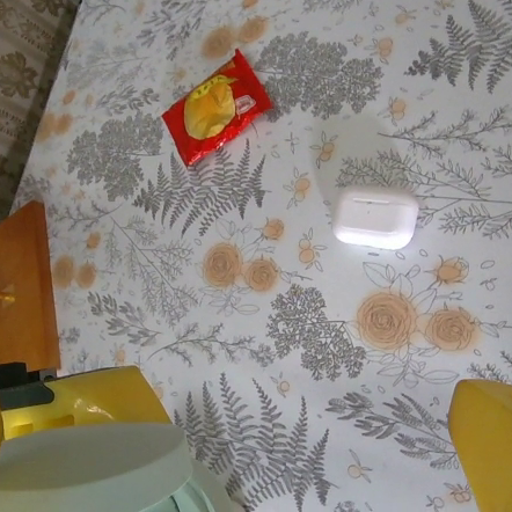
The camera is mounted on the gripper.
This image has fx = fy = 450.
(1) How big is the sideways gap from the hand to the lid, and which way? Answer in a sentence.
Solution: Laterally, the lid lies away from the gripper tips by 2.8 centimetres left.
(2) How big is the sideways gap from the hand to the white rounded box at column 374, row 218, and which way? Answer in a sentence.
Solution: Laterally, the white rounded box lies away from the gripper tips by 11.0 centimetres right.
(3) How far forward must the end effector still travel before its fingertips come level with the white rounded box? Answer in a sentence.
Solution: In the pointing direction, the distance still to close between the jaws and the white rounded box is 22.3 centimetres.
